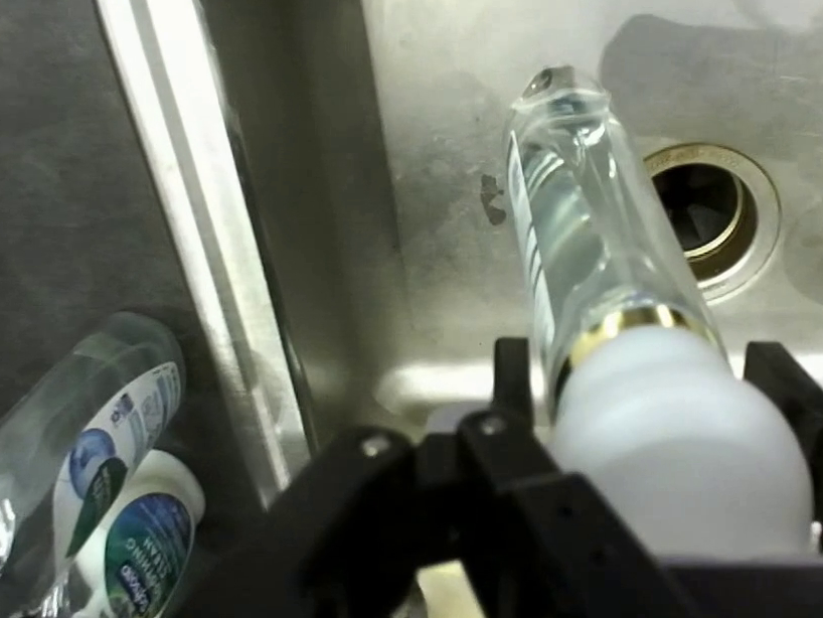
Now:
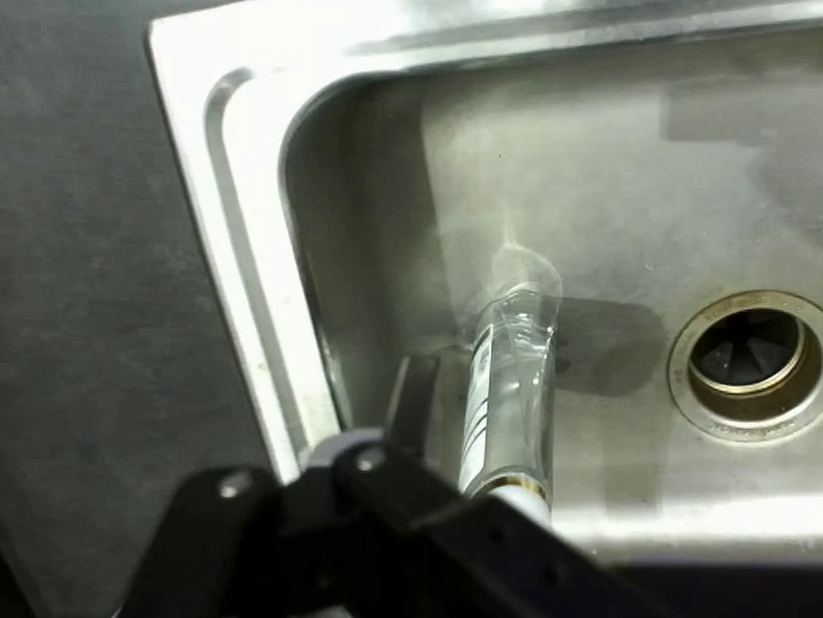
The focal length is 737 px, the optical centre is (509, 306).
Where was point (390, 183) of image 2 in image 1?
[320, 4]
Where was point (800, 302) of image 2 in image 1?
[737, 157]
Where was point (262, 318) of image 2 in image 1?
[170, 116]
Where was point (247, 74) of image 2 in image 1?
out of view
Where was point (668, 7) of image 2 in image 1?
out of view
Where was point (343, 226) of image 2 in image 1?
[263, 35]
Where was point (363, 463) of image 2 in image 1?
on the gripper
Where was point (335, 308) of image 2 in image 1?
[251, 116]
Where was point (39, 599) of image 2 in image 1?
out of view
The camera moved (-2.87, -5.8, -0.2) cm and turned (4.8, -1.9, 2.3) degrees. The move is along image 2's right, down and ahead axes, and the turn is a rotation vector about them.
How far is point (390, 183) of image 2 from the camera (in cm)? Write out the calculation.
Match in image 1: (320, 4)
Lens distortion: small
Corrected for the turn = (320, 4) rotated by (-4.8, 1.9, -2.3) degrees = (341, 83)
Disparity in y = 83 - 183 = -100 px
Pixels from centre = 83 - 306 = -223 px
Depth = (focal length · move down - pixels from centre · move ahead) / disparity = (737 · (-5.8) - (-223) · (-0.2)) / (-100) = (-4274.6 - 44.6) / (-100) = -4319.2 / (-100) = 43.2 cm
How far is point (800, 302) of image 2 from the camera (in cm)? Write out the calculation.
Match in image 1: (737, 157)
Lens distortion: small
Corrected for the turn = (737, 157) rotated by (-4.8, 1.9, -2.3) degrees = (756, 210)
Disparity in y = 210 - 302 = -92 px
Pixels from centre = 210 - 306 = -96 px
Depth = (focal length · move down - pixels from centre · move ahead) / disparity = (737 · (-5.8) - (-96) · (-0.2)) / (-92) = (-4274.6 - 19.2) / (-92) = -4293.8 / (-92) = 46.7 cm
